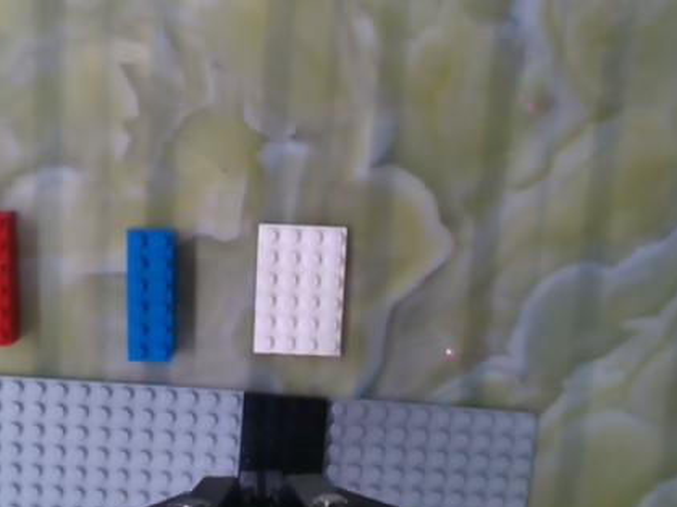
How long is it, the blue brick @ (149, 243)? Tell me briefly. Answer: About 0.047 m, I think.
